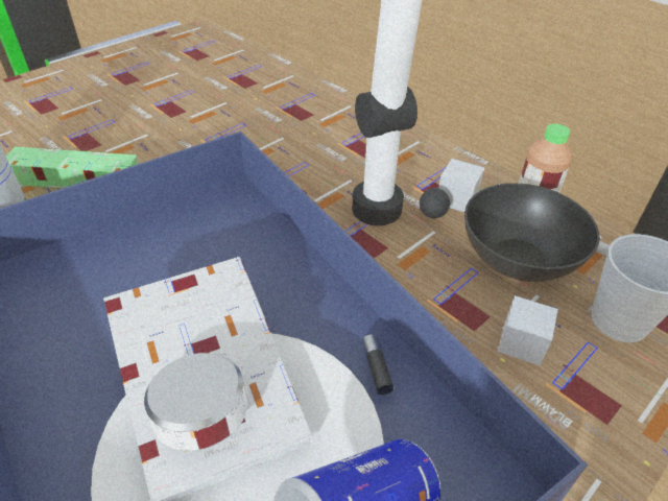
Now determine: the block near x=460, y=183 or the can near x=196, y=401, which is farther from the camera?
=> the block
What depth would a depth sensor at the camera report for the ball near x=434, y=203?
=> 74.9 cm
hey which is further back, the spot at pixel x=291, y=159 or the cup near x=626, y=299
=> the spot at pixel x=291, y=159
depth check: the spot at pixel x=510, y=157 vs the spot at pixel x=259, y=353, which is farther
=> the spot at pixel x=510, y=157
